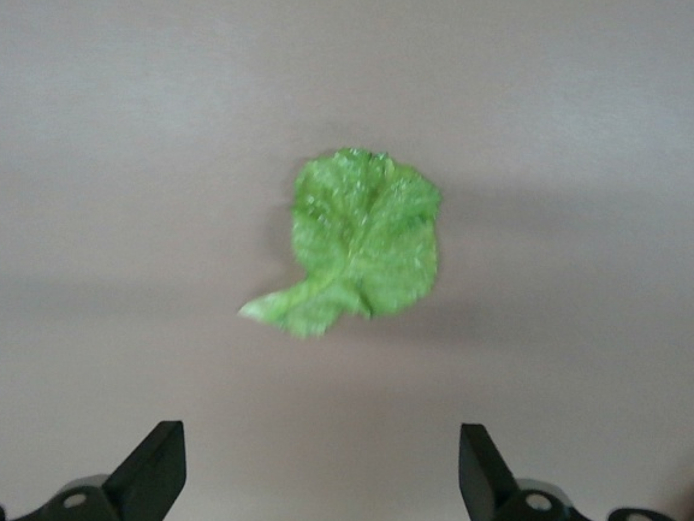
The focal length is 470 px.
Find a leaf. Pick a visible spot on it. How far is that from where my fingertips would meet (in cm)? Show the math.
Where the fingertips would meet: pixel (322, 449), depth ~ 16.4 cm
Leaf: pixel (365, 208), depth ~ 33.8 cm
Ahead = object depth - fingertip depth = 33.8 - 16.4 = 17.4 cm
Right of the fingertips ~ 2.0 cm
Down from the fingertips ~ -10.9 cm
Distance = sqrt(ahead**2 + right**2 + down**2) = sqrt(17.4**2 + 2.0**2 + (-10.9)**2) = 20.6 cm
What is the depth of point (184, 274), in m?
0.35
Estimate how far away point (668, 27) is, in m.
0.33
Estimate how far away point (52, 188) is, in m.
0.33
